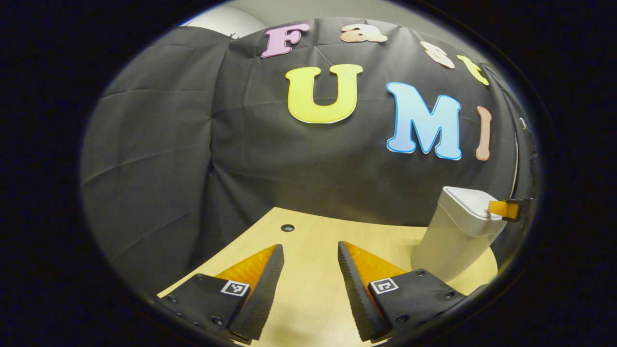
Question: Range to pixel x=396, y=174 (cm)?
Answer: 55.3 cm, roughly.

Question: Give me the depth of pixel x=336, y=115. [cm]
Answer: About 56.6 cm from the camera.

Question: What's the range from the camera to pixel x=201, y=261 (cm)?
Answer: Approximately 72.1 cm.

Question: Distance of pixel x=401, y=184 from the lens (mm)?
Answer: Depth: 562 mm.

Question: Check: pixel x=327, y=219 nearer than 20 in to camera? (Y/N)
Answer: N.

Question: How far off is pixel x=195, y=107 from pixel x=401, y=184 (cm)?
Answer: It's about 115.4 cm.

